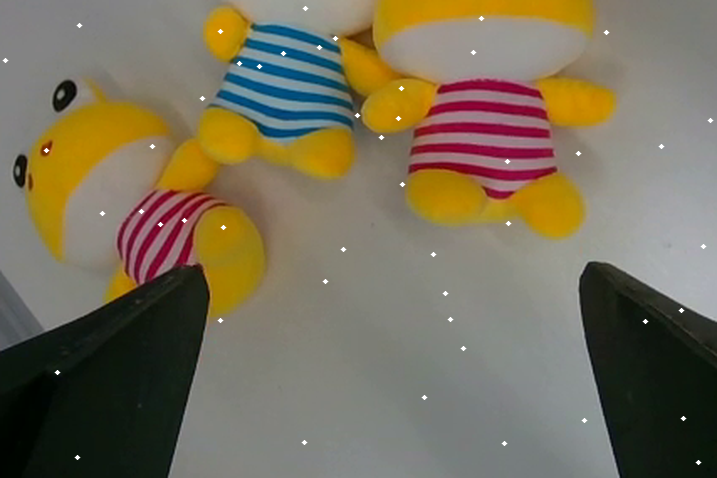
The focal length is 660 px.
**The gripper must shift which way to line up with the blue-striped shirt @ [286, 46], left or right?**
left

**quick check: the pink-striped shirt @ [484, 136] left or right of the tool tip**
right

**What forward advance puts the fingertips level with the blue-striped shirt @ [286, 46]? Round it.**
24 centimetres

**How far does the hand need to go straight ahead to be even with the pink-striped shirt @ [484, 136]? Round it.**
17 centimetres

